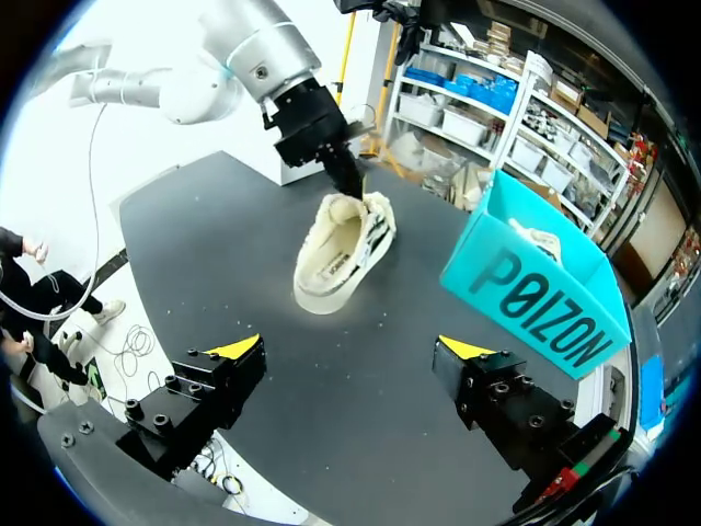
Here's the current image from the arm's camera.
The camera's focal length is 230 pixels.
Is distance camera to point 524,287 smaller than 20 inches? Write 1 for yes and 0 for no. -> 1
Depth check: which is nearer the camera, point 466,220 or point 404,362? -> point 404,362
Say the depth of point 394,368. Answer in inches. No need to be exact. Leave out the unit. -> 11
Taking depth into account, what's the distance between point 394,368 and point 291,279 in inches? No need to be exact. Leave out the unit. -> 8
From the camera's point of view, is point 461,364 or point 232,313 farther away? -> point 232,313
